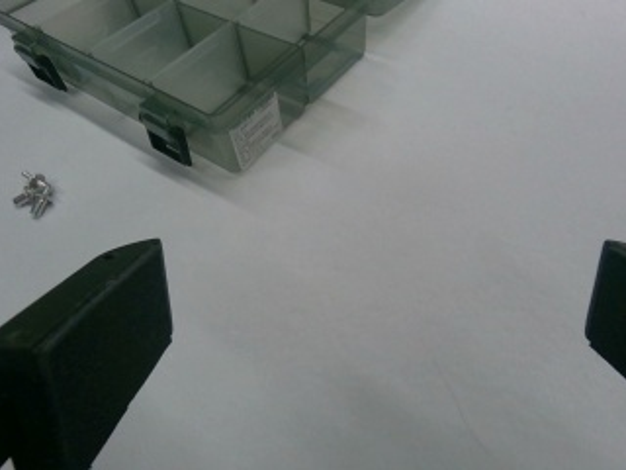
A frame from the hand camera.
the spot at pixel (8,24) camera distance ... 0.26 metres
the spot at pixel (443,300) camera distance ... 0.18 metres
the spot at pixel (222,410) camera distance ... 0.16 metres
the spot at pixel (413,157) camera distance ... 0.22 metres
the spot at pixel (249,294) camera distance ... 0.19 metres
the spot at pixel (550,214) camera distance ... 0.20 metres
